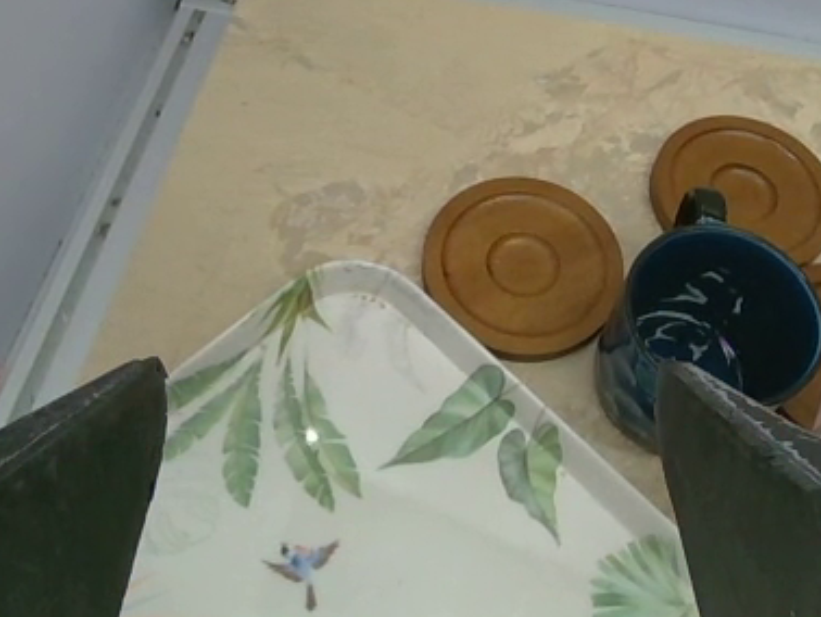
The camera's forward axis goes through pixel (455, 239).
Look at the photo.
Operator: Vector, fingertips to the navy cup, camera axes x right, y down, z forward, inches.
Robot: [5.4, 0.2, 10.4]
